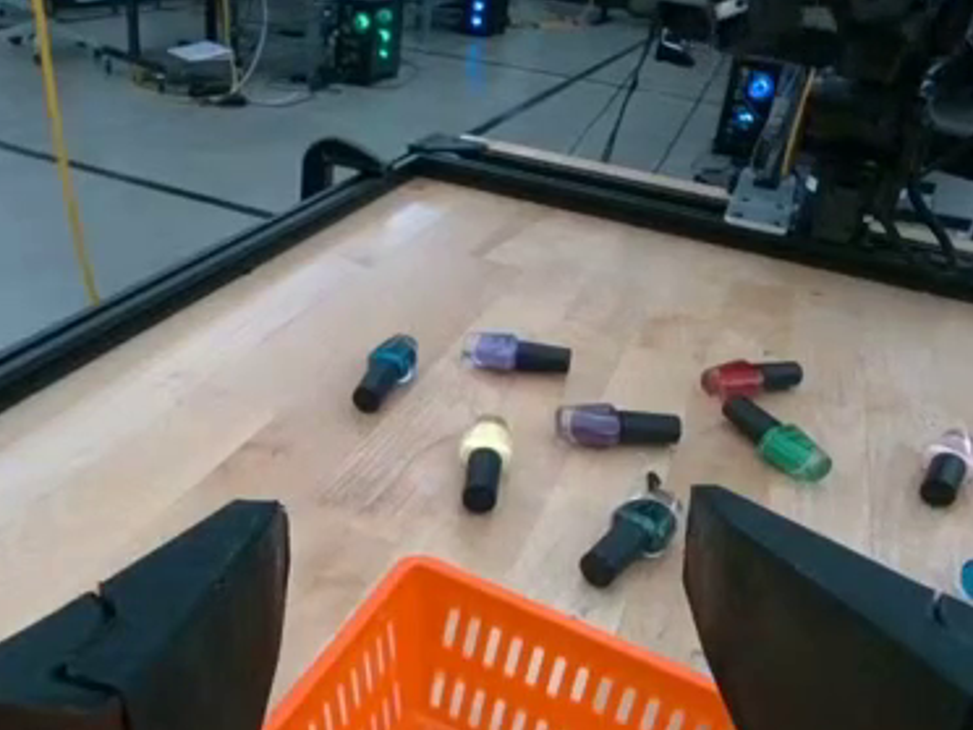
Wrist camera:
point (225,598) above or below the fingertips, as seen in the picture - below
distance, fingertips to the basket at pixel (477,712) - 187 mm
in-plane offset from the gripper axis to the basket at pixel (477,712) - right: 13 mm / down: 142 mm
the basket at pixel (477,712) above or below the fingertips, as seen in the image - below
